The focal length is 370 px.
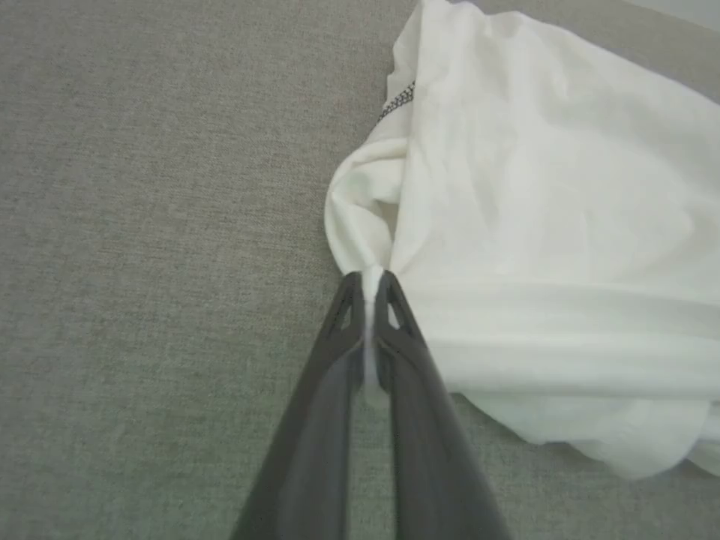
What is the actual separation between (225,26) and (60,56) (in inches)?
3.14

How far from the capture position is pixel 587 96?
0.646 feet

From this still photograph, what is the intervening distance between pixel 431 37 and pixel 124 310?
7.33 inches

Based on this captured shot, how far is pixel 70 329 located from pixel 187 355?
0.130ft

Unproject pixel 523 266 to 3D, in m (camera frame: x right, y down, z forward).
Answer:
(0.066, -0.002, 0.151)

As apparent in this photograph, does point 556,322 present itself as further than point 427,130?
No

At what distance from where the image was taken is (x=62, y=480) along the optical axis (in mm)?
108

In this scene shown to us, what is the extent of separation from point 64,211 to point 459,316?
0.497 ft

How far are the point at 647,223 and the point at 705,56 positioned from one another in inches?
10.08

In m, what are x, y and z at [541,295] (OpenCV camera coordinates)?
(0.068, 0.009, 0.140)

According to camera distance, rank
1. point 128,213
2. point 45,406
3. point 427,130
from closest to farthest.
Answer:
point 45,406 < point 128,213 < point 427,130

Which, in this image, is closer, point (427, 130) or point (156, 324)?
point (156, 324)

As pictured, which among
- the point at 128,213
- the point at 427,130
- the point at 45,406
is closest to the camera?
the point at 45,406

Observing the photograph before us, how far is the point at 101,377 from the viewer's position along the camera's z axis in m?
0.119

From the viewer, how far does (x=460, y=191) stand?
0.157m

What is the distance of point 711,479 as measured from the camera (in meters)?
0.155

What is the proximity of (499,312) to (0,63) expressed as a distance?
241mm

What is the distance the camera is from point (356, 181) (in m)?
0.151

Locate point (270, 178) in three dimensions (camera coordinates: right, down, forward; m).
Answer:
(-0.038, -0.039, 0.154)

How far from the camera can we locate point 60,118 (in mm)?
148

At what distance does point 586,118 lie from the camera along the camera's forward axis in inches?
7.73

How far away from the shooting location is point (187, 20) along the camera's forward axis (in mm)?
187

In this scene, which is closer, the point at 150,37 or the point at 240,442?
the point at 240,442
